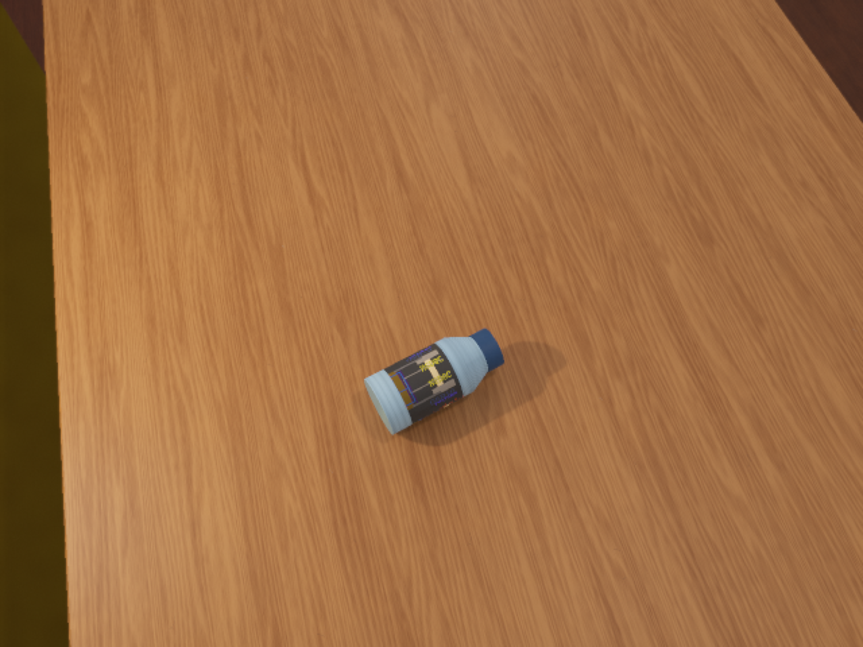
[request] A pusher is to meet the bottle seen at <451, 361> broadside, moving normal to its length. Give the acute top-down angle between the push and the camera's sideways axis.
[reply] about 66°
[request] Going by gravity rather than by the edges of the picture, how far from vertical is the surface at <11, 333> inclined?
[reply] about 0°
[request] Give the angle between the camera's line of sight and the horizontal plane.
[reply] about 61°
